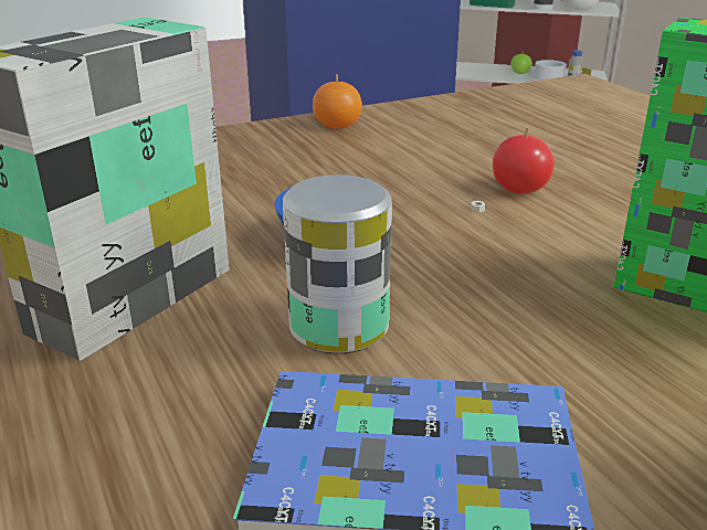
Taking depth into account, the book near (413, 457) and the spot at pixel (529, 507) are seven centimetres apart.
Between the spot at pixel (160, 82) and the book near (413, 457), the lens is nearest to the book near (413, 457).
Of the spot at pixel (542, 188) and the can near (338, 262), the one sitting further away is the spot at pixel (542, 188).
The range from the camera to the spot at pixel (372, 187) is fifty-two centimetres.
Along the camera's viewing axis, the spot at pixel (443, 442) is forty-three centimetres out.
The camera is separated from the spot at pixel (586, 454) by forty-four centimetres.
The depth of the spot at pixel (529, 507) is thirty-eight centimetres.
